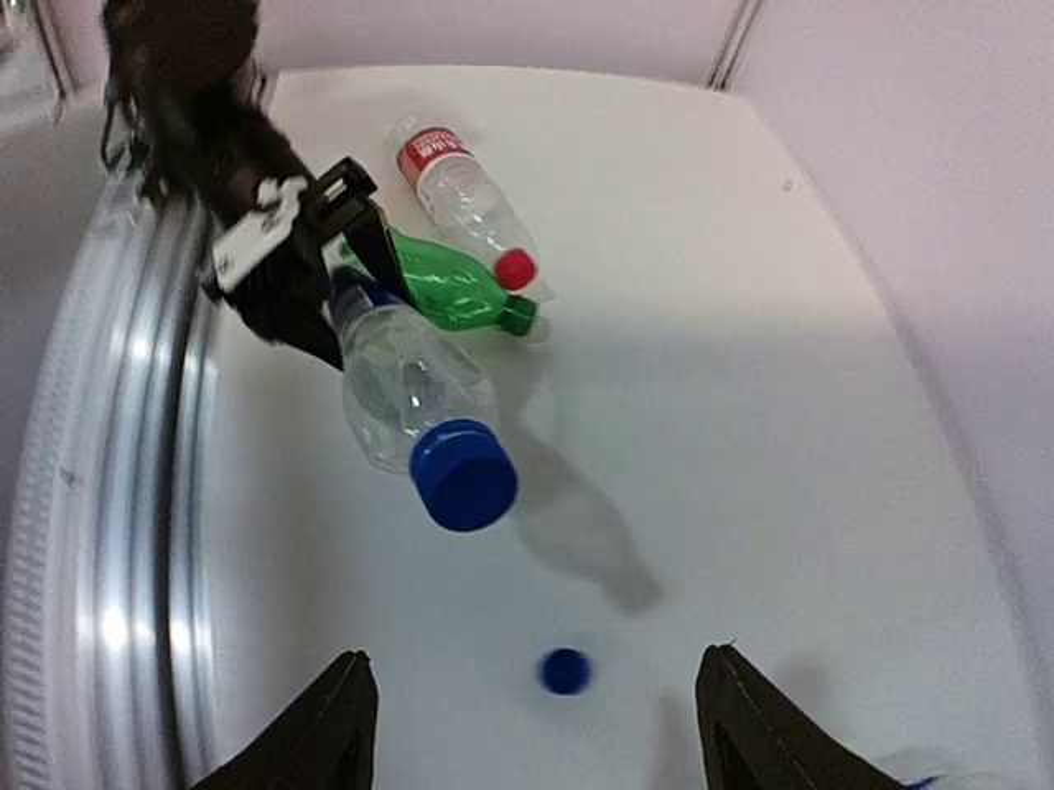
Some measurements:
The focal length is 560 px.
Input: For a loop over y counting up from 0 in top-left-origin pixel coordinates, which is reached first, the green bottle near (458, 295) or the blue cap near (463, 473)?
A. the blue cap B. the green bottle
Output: B
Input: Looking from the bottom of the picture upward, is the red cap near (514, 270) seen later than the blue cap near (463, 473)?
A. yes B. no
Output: A
